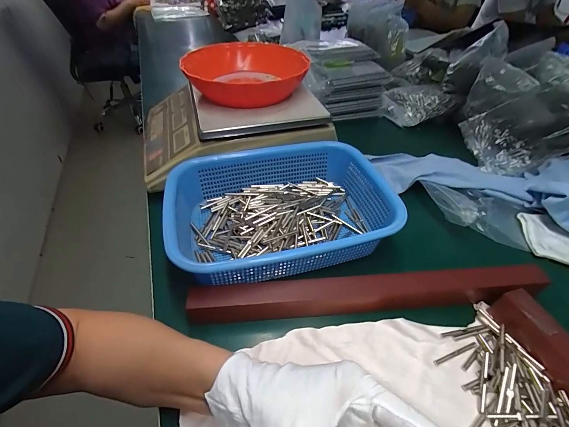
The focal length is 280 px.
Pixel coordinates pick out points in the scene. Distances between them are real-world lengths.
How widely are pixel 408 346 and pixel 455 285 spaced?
87 millimetres

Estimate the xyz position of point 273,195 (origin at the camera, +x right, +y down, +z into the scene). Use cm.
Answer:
(-1.8, -2.8, 43.5)

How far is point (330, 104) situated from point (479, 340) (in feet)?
1.631

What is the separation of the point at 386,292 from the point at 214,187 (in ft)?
0.938

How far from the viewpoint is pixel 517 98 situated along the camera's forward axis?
0.507 meters

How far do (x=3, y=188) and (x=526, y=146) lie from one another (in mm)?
2172

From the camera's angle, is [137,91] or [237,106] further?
[137,91]

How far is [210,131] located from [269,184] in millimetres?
125

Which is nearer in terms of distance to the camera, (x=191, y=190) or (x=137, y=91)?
(x=191, y=190)

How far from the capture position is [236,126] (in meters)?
0.405

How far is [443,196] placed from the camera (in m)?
0.419

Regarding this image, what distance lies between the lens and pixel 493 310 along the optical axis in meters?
0.314

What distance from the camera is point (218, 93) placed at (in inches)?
16.54

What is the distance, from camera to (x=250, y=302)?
0.951 ft

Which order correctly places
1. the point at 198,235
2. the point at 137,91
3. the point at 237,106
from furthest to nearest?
the point at 137,91 > the point at 237,106 > the point at 198,235

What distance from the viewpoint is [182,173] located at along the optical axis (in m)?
0.398

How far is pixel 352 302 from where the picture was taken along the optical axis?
0.316 metres

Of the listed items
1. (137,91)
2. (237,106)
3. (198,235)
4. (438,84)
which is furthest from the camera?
(137,91)

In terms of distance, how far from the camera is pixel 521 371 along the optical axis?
0.272m

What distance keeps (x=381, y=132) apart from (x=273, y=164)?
351mm

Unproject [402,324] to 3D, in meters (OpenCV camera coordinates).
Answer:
(0.129, 0.121, 0.307)

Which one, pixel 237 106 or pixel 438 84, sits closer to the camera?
pixel 237 106

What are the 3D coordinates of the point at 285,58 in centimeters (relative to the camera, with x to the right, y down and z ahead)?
(0.1, -28.3, 51.4)
